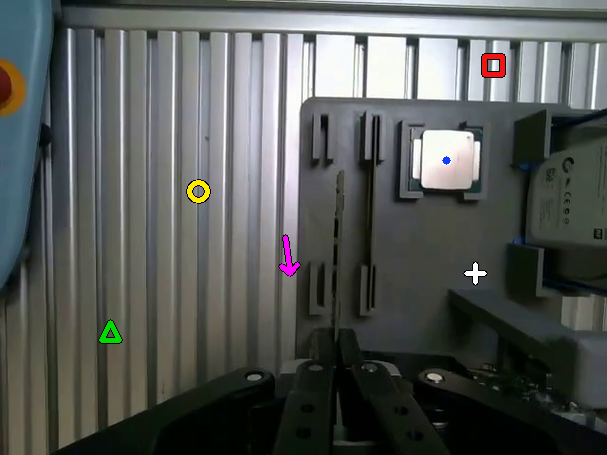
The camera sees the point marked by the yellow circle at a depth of 0.291 metres.
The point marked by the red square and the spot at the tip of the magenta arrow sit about 0.226 metres from each other.
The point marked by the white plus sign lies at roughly 0.286 metres from the camera.
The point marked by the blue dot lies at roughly 0.268 metres from the camera.
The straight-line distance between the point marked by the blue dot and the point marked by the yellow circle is 0.187 metres.
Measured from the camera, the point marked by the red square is 0.287 metres away.
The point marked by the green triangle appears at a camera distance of 0.292 metres.
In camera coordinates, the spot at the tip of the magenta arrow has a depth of 0.292 metres.
